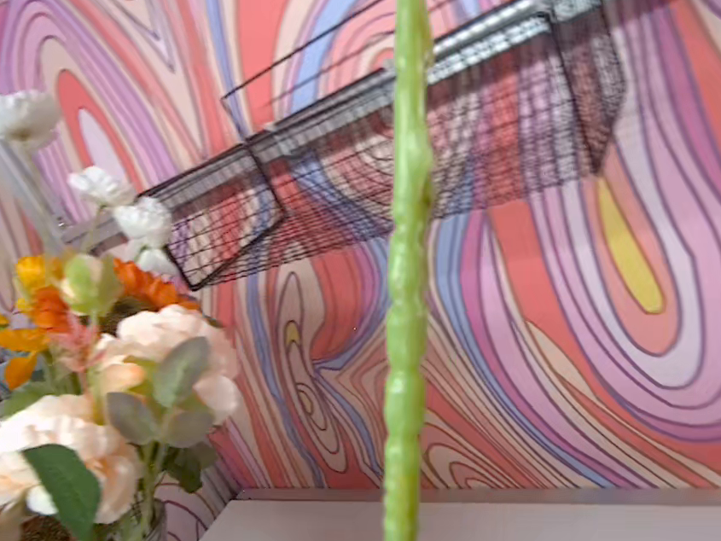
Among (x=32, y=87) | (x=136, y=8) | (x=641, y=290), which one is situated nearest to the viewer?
(x=641, y=290)

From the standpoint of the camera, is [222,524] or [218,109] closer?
[218,109]

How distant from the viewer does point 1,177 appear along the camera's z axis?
2.818 feet

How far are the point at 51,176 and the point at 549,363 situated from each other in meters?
0.73

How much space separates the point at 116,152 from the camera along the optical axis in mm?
783

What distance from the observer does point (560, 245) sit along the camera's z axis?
1.748 feet

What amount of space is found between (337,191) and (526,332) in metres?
0.25

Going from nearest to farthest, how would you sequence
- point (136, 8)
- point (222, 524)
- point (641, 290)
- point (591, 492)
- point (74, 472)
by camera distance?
point (74, 472) < point (641, 290) < point (591, 492) < point (136, 8) < point (222, 524)

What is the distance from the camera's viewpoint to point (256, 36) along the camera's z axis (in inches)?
23.91

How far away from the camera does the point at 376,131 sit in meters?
0.58

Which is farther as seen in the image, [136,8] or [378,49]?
[136,8]

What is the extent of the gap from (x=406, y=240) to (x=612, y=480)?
636 millimetres

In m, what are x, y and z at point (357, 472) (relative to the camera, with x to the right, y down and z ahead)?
(-0.003, 0.273, 0.827)

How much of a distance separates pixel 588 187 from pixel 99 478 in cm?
42.3

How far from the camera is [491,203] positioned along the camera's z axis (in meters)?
0.55

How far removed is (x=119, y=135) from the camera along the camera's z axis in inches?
30.24

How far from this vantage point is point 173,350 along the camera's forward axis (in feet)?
1.02

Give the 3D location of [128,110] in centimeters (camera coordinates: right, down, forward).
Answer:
(-28.7, -18.7, 74.1)

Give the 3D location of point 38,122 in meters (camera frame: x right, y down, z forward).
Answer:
(-0.253, -0.110, 0.477)

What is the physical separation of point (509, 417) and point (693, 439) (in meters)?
0.19

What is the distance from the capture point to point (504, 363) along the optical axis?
0.62 meters

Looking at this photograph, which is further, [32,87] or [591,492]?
[32,87]

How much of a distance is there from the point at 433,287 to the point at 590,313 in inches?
6.66
